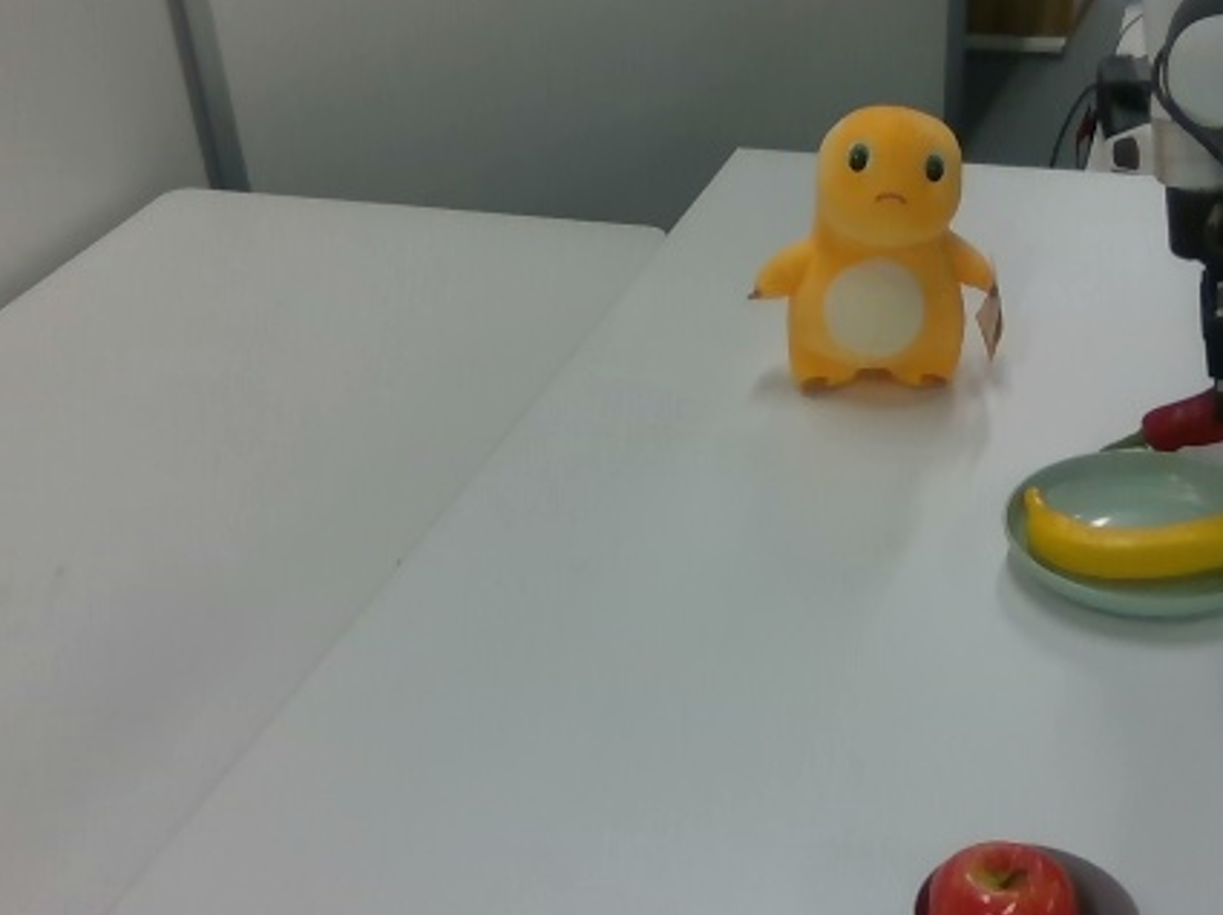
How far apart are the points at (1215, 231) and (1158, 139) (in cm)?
7.6
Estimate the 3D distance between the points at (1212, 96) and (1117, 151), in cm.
21.2
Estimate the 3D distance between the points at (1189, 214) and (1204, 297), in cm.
6.7
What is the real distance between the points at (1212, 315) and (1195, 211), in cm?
7.3
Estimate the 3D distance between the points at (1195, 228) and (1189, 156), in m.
0.054
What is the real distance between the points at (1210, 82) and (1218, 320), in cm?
20.9
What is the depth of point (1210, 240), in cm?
123.1
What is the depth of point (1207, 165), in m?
1.200
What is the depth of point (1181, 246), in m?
1.250
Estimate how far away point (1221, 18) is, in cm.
105.1
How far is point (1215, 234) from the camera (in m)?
1.227
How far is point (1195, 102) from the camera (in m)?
1.079
